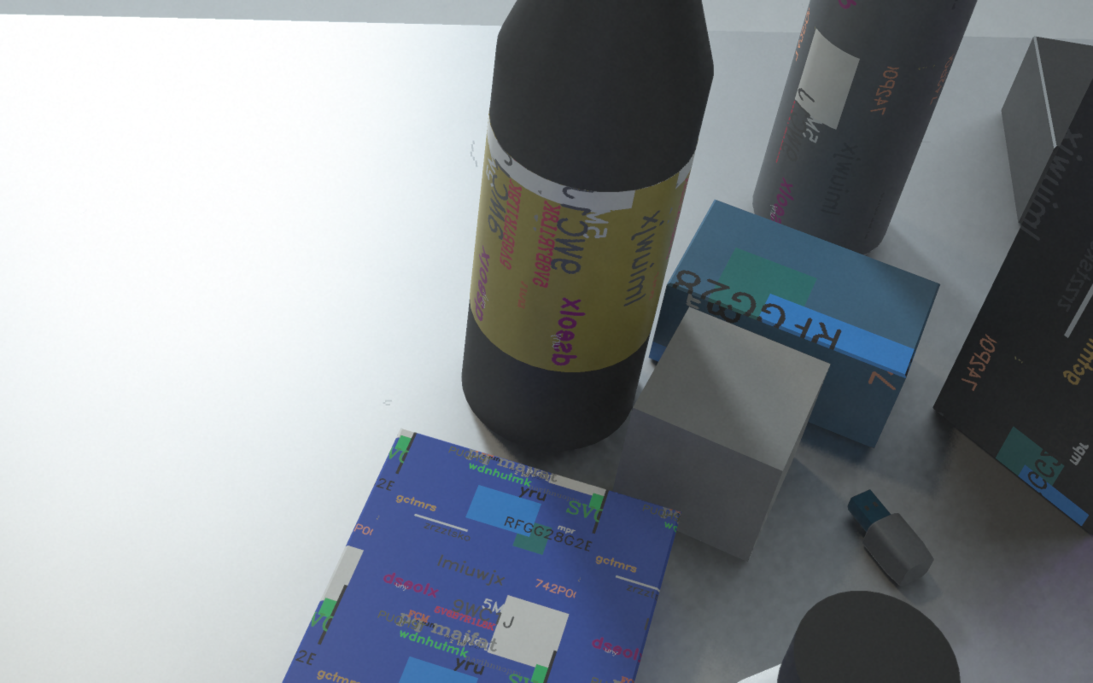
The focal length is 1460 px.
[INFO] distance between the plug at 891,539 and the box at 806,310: 80 mm
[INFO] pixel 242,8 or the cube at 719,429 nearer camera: the cube at 719,429
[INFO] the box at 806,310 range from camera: 482 mm
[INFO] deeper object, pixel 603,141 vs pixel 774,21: pixel 774,21
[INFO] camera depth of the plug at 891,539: 455 mm
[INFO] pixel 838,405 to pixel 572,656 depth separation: 98 mm
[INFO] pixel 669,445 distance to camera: 437 mm
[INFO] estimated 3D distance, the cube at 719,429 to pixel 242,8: 1873 mm
